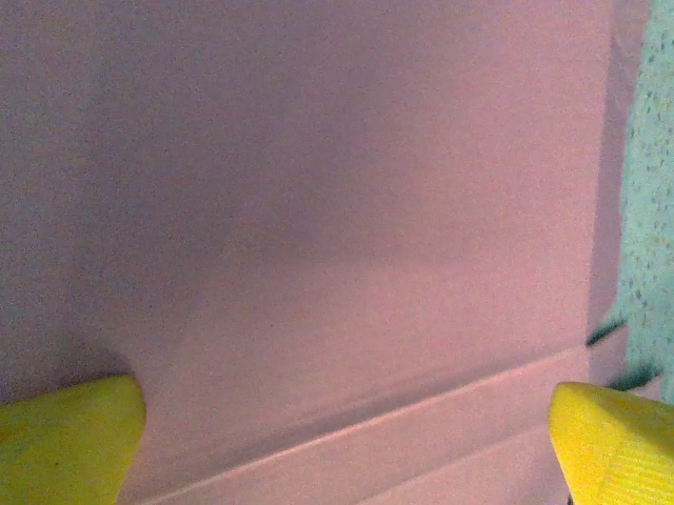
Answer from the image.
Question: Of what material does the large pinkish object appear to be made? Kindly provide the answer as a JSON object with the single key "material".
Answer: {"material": "cardboard"}

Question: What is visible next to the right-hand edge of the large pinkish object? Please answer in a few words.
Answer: A speckled bluish-green surface

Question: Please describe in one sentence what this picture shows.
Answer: The picture shows a close view of a large, pinkish, creased piece of cardboard, possibly part of a box, with two yellow gripper fingertips at the lower corners and a speckled bluish-green surface along the right side.

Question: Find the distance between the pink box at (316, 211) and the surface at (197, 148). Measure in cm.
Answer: 3.2 cm.

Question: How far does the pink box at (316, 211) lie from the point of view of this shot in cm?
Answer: 10.5 cm.

